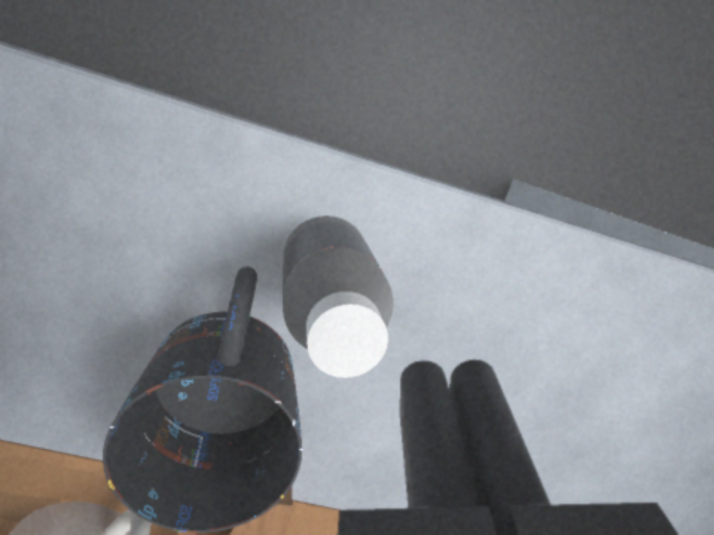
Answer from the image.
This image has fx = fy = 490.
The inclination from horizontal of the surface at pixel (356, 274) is 62 degrees.
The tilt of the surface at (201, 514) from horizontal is 89 degrees.
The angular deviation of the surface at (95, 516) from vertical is 9 degrees.
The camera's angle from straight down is 20 degrees.
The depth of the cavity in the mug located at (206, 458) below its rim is 69 millimetres.
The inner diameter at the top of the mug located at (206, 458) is 84 millimetres.
